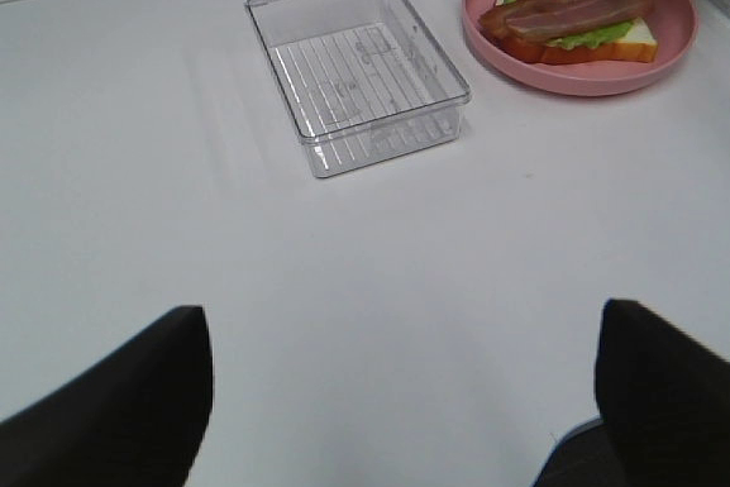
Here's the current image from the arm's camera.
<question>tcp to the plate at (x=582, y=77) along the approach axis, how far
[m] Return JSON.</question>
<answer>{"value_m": 0.403}</answer>
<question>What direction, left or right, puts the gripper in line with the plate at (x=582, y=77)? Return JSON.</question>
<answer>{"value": "right"}</answer>
